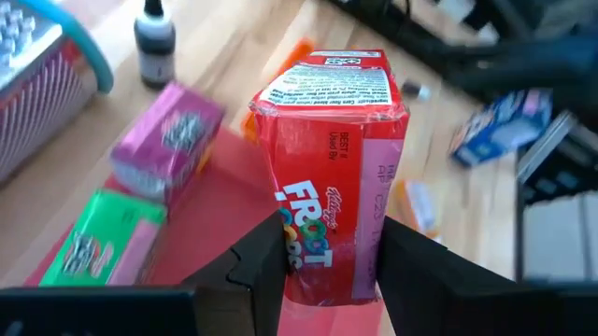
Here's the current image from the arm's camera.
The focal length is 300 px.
Prompt: Which way, right or left, should the robot turn its wrist to bring the small pink Raisin Bran carton located at [161, 150] to the middle of the picture?
Response: Left

Prompt: Would the small pink Raisin Bran carton located at [161, 150] get closer to the centre if the camera's view shifted right?
Response: No

